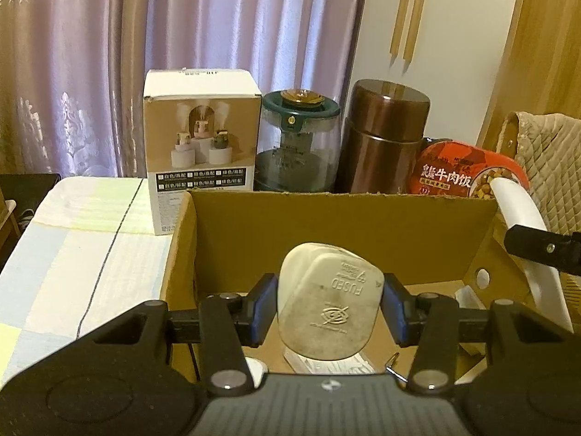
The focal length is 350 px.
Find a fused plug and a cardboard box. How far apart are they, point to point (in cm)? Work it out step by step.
Fused plug: at (330, 299), depth ≈ 13.5 cm
Cardboard box: at (339, 221), depth ≈ 32.3 cm
Offset in the image plane ≈ 2.1 cm
Depth offset = 32.3 - 13.5 = 18.8 cm
Straight-line distance = √(offset in the image plane² + depth offset²) = √(2.1² + 18.8²) = 18.9 cm
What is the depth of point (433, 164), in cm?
51.3
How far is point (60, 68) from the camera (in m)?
0.958
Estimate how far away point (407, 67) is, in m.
0.873
